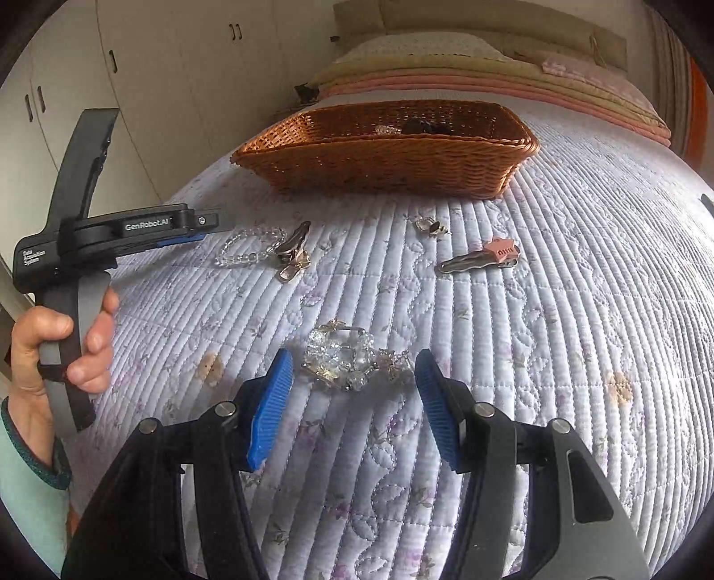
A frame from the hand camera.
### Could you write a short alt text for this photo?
Hand-held grippers work over a quilted bed scattered with beaded jewelry and hair clips, with a wicker basket behind.

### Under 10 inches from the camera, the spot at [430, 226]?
Yes.

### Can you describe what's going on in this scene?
Someone is using hand-held gripper devices over a bed with a pale, quilted floral cover. Clear beaded jewelry and hair clips lie spread out in front of a brown wicker basket. Folded bedding, a headboard and white cupboards are visible in the background.

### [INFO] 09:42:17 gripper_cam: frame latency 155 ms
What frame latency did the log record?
The log recorded a frame latency of 155 ms.

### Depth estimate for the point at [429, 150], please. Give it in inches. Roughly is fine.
7

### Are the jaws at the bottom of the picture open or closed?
The jaws are open, with a gap between their blue pads.

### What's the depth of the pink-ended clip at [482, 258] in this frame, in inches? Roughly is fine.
6

